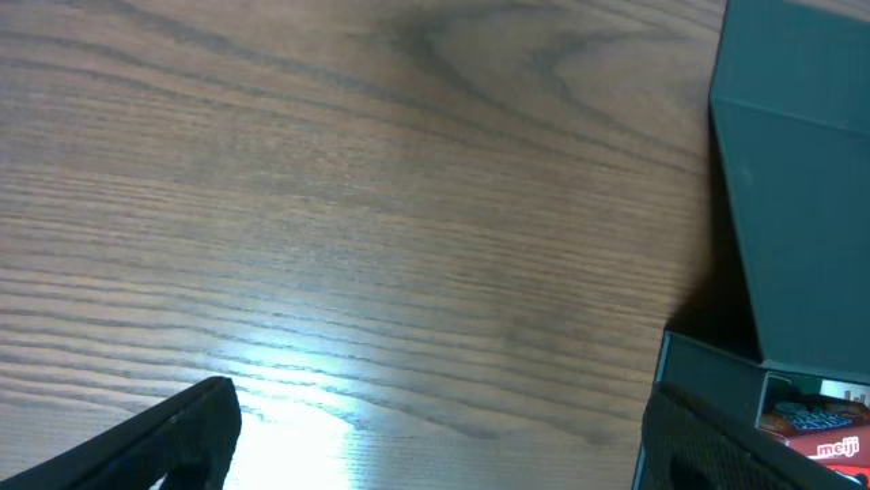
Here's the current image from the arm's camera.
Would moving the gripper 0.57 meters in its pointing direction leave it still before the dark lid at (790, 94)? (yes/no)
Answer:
No.
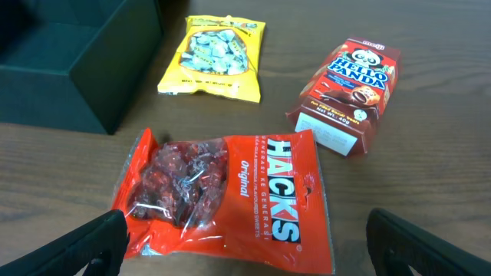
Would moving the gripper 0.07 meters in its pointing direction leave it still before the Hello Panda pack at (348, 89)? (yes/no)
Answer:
Yes.
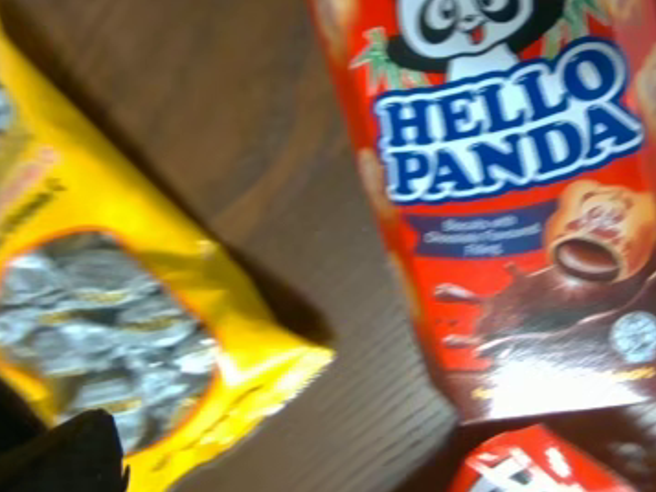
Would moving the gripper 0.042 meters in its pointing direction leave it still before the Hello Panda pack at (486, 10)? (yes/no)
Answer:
Yes.
